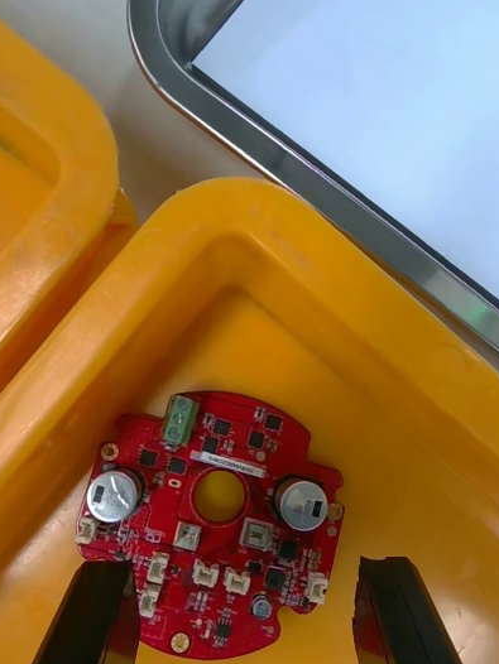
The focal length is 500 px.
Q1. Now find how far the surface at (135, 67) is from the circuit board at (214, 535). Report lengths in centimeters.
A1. 17.6 cm

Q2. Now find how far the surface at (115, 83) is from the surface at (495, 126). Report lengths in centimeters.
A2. 14.7 cm

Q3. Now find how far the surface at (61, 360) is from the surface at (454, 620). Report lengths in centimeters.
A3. 17.6 cm

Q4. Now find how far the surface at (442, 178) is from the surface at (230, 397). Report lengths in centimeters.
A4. 11.6 cm

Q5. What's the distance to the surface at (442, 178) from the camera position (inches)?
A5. 7.5 in

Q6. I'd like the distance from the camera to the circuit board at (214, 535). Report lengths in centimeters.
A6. 17.4 cm

